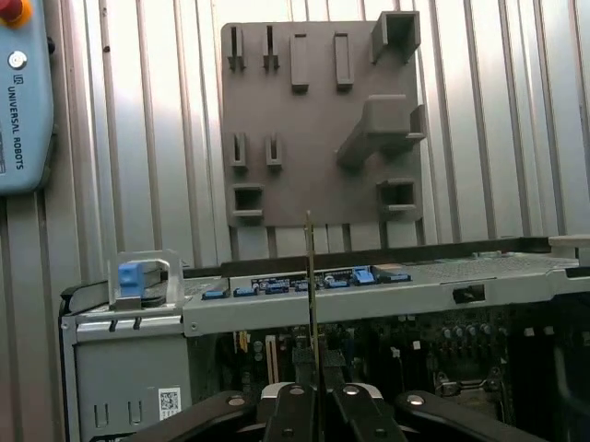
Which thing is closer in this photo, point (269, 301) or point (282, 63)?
point (269, 301)

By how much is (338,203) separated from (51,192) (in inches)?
11.88

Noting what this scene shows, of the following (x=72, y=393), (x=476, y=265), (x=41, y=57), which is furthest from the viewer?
(x=41, y=57)

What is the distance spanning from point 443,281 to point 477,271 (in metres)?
0.05

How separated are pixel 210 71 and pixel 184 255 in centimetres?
19.9

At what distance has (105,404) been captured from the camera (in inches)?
8.50

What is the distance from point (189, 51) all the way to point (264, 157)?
14.3cm

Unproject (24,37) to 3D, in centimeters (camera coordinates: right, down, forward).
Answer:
(-25.7, -18.1, 34.5)

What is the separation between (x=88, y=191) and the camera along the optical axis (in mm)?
381

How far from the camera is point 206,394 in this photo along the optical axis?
25.8 centimetres

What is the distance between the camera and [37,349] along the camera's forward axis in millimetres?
369

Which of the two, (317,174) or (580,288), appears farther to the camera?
(317,174)

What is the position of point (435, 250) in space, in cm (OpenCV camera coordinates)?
(14.6, 2.5, 37.3)

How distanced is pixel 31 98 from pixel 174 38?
154 mm

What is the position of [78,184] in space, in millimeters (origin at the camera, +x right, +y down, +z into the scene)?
(-226, -44, 382)

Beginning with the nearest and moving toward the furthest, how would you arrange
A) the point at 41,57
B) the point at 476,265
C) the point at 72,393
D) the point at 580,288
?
the point at 72,393
the point at 580,288
the point at 476,265
the point at 41,57

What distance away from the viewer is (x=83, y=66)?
1.267 feet

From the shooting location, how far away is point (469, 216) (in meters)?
0.39

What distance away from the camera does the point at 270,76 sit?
385 millimetres

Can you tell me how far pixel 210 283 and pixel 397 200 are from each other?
200 millimetres

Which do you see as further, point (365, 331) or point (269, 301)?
point (365, 331)

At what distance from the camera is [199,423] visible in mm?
96

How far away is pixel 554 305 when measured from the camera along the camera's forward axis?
365 millimetres
